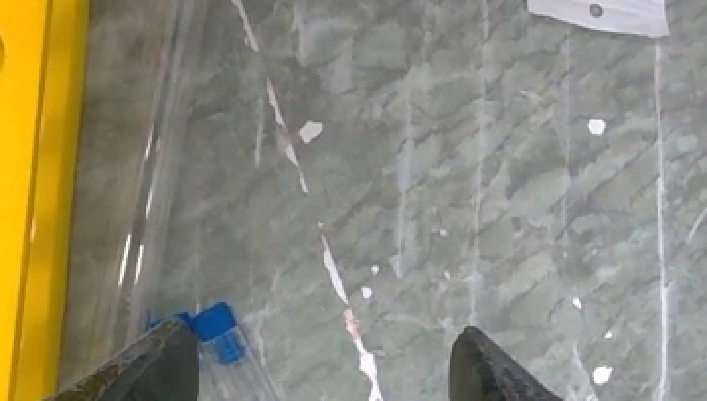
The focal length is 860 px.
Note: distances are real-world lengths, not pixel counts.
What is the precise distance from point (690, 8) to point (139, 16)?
0.710 ft

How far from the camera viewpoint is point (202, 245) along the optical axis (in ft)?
0.952

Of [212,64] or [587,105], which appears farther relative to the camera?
[587,105]

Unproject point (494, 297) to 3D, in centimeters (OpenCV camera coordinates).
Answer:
(5.2, 3.6, 31.2)

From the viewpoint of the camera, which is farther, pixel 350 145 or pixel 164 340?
pixel 350 145

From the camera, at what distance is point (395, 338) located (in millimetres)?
301

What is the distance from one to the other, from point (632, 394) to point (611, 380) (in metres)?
0.011

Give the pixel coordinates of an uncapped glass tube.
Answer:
(160, 157)

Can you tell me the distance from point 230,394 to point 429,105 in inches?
4.94

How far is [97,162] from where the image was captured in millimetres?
285

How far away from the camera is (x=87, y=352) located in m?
0.275

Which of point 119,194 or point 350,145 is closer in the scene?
point 119,194

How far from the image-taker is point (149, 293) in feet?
0.928

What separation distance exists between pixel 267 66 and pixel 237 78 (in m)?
0.011

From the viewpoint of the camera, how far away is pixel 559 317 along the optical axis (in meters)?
0.317

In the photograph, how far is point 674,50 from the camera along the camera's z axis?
343mm

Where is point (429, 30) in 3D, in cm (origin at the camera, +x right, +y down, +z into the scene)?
(2.8, -6.2, 31.9)

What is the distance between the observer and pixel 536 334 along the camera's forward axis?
31.4 centimetres
